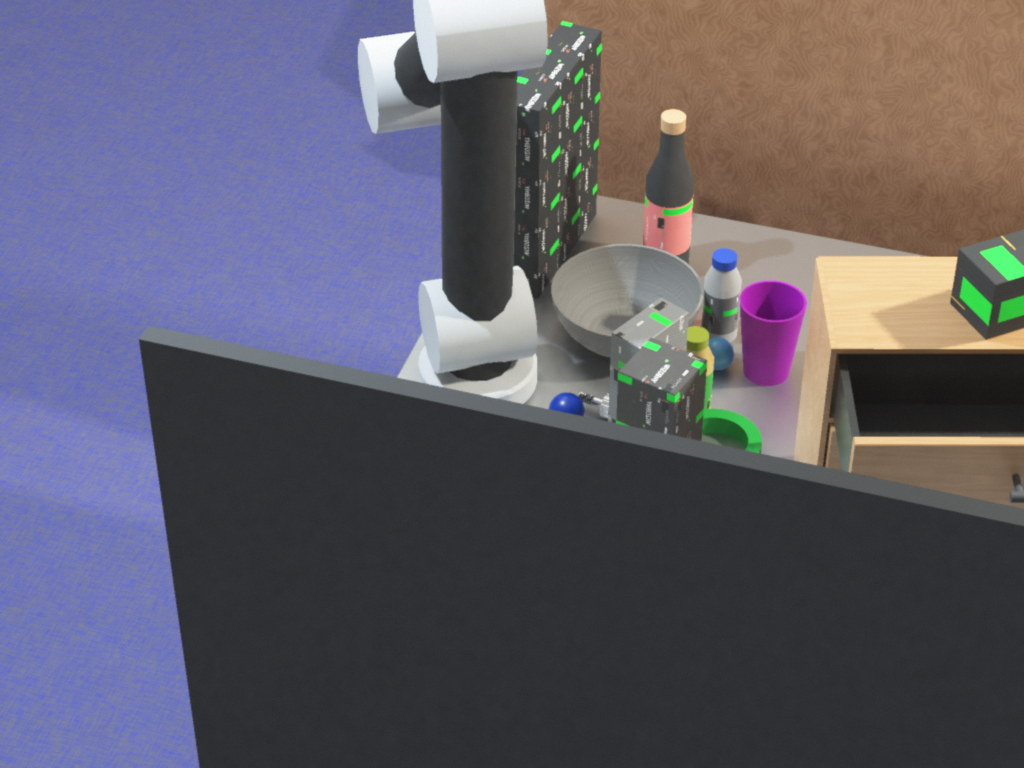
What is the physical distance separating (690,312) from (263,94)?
218.1cm

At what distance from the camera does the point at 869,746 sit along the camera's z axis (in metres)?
1.97

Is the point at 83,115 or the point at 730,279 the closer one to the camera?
the point at 730,279

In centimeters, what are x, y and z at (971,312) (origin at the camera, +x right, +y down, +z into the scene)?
(47.5, -7.4, 228.8)

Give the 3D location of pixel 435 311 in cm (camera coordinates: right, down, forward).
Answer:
(-8.8, -8.4, 255.3)

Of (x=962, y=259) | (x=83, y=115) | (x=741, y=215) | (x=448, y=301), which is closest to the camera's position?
(x=962, y=259)

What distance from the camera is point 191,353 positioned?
1.93 meters

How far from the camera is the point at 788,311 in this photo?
266.0 centimetres

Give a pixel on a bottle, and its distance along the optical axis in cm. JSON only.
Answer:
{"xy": [722, 296], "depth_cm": 268.1}

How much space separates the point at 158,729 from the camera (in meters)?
3.36

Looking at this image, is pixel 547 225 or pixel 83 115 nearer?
pixel 547 225

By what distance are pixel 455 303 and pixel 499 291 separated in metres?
0.05

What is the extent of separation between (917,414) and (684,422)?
0.26 metres

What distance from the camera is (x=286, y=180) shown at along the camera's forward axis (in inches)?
175.55

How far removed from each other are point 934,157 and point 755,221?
278 mm

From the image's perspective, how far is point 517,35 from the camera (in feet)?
7.48

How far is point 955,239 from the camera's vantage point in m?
3.00

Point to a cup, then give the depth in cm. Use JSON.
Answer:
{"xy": [770, 329], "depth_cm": 259.9}

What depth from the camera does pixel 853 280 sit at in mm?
2355
